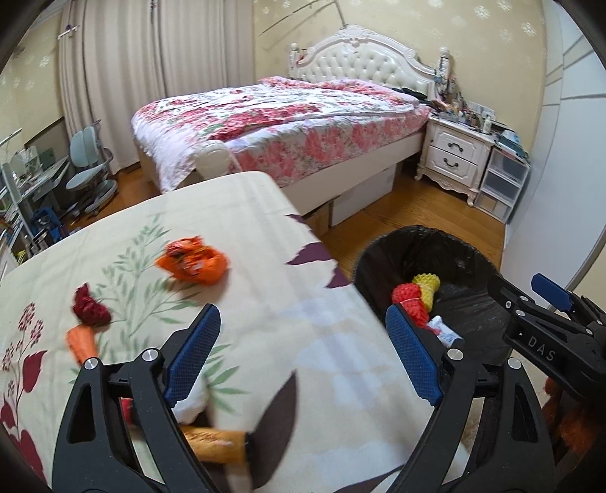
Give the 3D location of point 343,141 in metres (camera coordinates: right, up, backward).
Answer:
(0.158, 0.414, -0.864)

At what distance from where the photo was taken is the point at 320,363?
0.497 feet

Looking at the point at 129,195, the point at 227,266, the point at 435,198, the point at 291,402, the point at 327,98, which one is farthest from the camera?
the point at 129,195

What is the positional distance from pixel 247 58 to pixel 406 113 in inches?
97.20

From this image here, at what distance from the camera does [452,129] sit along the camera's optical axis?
1261 millimetres

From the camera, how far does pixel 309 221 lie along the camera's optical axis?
1.028m

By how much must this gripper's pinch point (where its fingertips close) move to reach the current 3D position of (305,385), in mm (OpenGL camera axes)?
(1, -61, -8)

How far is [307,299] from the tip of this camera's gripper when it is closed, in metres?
0.063

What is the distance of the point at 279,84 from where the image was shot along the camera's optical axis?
1.952 meters

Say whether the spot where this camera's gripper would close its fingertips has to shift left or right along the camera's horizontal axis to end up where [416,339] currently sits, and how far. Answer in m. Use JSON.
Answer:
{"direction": "right", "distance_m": 0.046}

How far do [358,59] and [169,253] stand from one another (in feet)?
8.156

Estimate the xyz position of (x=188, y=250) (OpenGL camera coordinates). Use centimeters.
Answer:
(-9.8, -0.5, -18.1)

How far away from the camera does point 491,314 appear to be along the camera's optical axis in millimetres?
264

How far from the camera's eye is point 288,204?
300 mm

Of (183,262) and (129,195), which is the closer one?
(183,262)

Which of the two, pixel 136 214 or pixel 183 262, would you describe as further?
pixel 136 214

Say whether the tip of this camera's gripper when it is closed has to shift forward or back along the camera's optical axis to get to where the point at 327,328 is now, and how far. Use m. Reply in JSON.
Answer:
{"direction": "forward", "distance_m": 0.043}

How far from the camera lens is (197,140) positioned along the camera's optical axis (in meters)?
0.544

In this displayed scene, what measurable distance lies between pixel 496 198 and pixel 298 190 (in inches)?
60.49

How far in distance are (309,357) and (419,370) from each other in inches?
3.83

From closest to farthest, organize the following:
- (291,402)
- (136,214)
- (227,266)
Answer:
(291,402), (227,266), (136,214)

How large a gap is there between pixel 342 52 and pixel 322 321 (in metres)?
2.626

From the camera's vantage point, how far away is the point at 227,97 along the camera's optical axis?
1176 mm

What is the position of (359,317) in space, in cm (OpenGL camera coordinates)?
(4.5, -5.9, -18.1)

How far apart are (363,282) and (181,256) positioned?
0.225 m

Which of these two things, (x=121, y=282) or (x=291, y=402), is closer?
(x=291, y=402)

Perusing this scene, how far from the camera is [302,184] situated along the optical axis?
831 mm
